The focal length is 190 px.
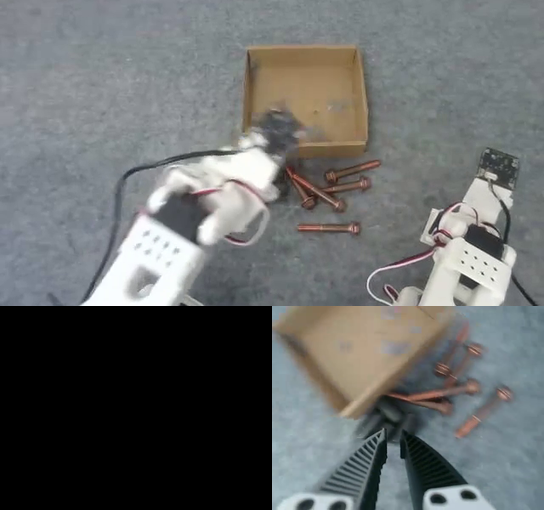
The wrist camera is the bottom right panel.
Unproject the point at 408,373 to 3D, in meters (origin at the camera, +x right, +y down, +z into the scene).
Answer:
(0.001, -0.045, 0.238)

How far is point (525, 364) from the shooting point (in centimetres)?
21.3

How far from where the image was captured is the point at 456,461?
20.6cm

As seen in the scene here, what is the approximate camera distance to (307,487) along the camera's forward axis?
0.236m

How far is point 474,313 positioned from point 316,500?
25.7cm

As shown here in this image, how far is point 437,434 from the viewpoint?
0.215 m

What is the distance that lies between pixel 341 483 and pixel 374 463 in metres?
0.019

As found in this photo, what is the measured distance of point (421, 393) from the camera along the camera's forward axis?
0.223 meters

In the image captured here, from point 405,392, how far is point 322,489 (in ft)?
0.548

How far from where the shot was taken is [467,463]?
203mm

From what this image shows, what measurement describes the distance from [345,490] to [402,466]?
0.140m

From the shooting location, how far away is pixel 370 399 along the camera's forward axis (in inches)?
8.34

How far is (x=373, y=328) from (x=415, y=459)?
0.696 feet

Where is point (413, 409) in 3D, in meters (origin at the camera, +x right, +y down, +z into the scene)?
(0.007, -0.001, 0.229)

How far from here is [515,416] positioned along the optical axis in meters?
0.200

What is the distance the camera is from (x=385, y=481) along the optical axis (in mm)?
213

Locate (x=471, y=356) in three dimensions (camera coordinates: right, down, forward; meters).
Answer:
(0.074, -0.063, 0.224)

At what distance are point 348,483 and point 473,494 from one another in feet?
0.168
